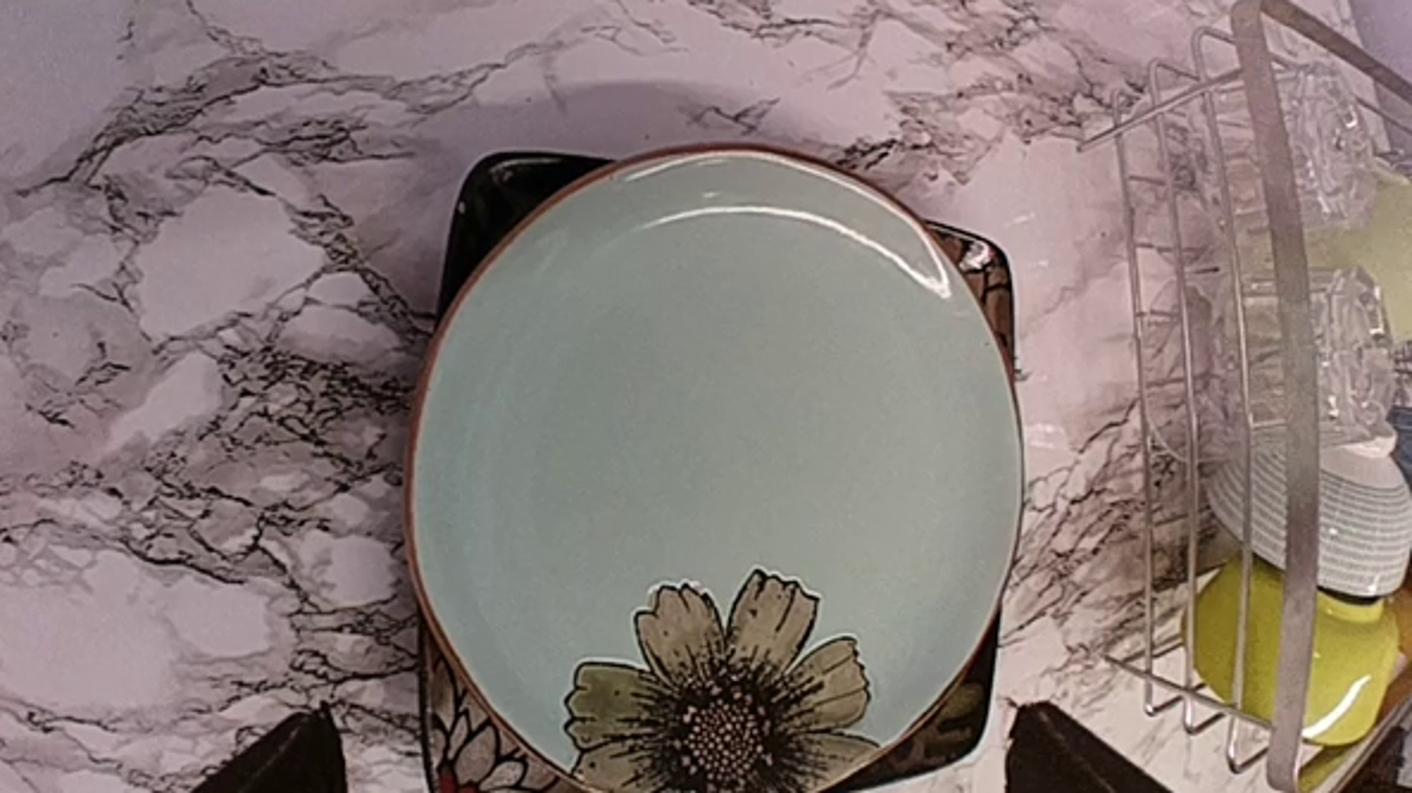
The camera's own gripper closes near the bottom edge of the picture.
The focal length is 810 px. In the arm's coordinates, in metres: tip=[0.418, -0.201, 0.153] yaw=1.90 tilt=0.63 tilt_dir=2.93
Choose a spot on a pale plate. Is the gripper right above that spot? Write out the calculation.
Pale plate: pixel (715, 384)
Spot straight below the gripper: (517, 597)
Offset right in the image: about 0.059 m
Offset up in the image: about 0.057 m
Image right, in the arm's axes = (cos(yaw), sin(yaw)) = (cos(1.90), sin(1.90)) = (-0.323, 0.946)
Image up, in the arm's axes = (-sin(yaw), cos(yaw)) = (-0.946, -0.323)
Move = offset right * image right + offset up * image up = 0.059 * (-0.323, 0.946) + 0.057 * (-0.946, -0.323) = (-0.073, 0.037) m
New position = tip + move = (0.418, -0.201) + (-0.073, 0.037) = (0.345, -0.164) m
Distance to move = sqrt((-0.073)^2 + 0.037^2) = 0.082 m
Lined up (within 0.02 m)? 0.082 >= 0.02, so no
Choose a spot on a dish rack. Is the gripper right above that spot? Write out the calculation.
Dish rack: pixel (1272, 34)
Spot straight below the gripper: (517, 597)
Offset right in the image: about 0.254 m
Offset up in the image: about 0.180 m
Image right, in the arm's axes = (cos(yaw), sin(yaw)) = (cos(1.90), sin(1.90)) = (-0.323, 0.946)
Image up, in the arm's axes = (-sin(yaw), cos(yaw)) = (-0.946, -0.323)
Move = offset right * image right + offset up * image up = 0.254 * (-0.323, 0.946) + 0.180 * (-0.946, -0.323) = (-0.252, 0.182) m
New position = tip + move = (0.418, -0.201) + (-0.252, 0.182) = (0.166, -0.019) m
Distance to move = sqrt((-0.252)^2 + 0.182^2) = 0.311 m
Lined up (within 0.02 m)? 0.311 >= 0.02, so no
